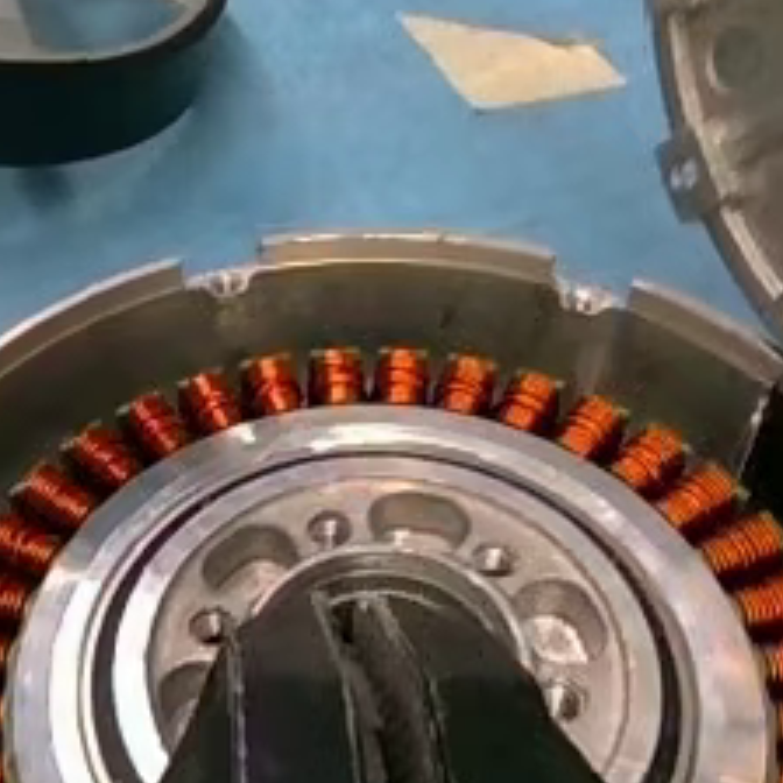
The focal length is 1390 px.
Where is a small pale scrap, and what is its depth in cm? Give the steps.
Location: (498, 71)
Edge pixels: (432, 58), (611, 87)
Span in the image = sqrt((611 - 432)**2 + (87 - 58)**2) = 181 px
Real span ~ 2.9 cm
Depth = focal length * real span / span in the image = 1390 * 2.9 / 181 = 22.3 cm
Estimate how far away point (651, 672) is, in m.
0.111
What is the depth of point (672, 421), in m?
0.133
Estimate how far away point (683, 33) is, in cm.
12.6
